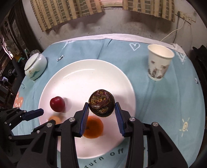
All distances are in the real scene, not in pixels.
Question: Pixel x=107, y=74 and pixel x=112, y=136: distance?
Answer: 145 mm.

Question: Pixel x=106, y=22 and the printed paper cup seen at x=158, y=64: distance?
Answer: 764 mm.

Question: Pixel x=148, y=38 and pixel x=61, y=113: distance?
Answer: 441 mm.

